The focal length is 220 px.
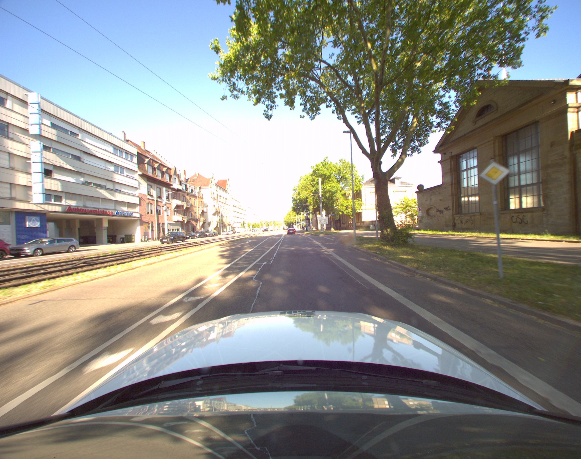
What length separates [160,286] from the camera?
5.78 meters

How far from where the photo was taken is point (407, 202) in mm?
40525

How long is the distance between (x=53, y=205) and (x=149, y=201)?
17.0 metres

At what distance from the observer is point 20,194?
68.3 feet

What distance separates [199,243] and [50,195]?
16009 millimetres

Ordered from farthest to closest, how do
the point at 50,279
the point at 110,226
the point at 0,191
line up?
the point at 110,226 → the point at 0,191 → the point at 50,279

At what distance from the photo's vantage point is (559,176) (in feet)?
39.3

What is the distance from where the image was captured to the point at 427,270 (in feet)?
23.4

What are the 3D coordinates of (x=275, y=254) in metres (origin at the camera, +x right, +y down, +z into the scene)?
(-1.07, 1.47, 12.44)

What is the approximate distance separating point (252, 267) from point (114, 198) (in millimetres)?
34733

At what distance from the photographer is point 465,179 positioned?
18.7 m

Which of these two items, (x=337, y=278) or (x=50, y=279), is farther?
(x=50, y=279)

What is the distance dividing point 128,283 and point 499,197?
21796 mm

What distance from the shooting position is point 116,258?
46.5ft

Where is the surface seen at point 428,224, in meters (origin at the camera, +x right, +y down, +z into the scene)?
(14.51, -0.43, 23.65)

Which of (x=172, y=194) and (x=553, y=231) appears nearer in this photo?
(x=553, y=231)

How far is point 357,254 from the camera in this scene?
11.9 m

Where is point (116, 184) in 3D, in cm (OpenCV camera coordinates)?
(-2689, -650, 3290)

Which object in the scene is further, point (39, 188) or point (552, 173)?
point (39, 188)

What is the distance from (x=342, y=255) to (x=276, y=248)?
5.58 meters

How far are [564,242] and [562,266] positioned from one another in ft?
19.0

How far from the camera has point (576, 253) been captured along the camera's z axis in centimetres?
718

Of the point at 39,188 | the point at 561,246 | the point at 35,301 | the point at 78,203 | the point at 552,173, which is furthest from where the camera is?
the point at 78,203
